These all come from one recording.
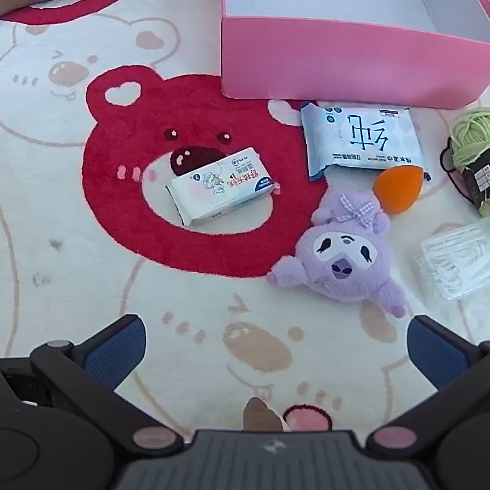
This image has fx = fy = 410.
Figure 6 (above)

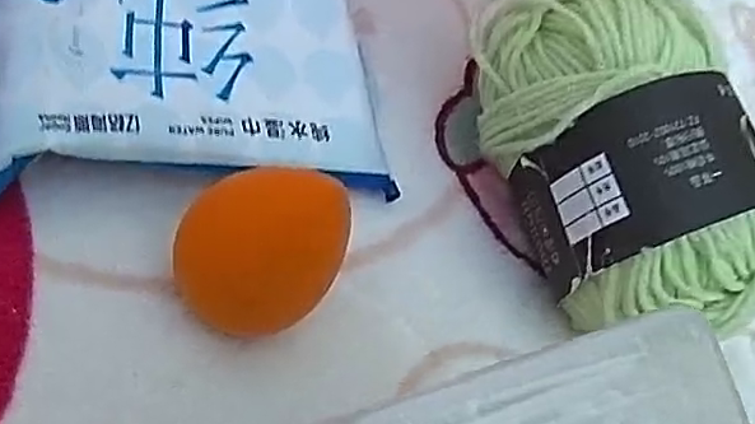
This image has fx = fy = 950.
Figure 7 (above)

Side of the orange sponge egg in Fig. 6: right.
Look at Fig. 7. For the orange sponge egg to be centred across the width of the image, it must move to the right.
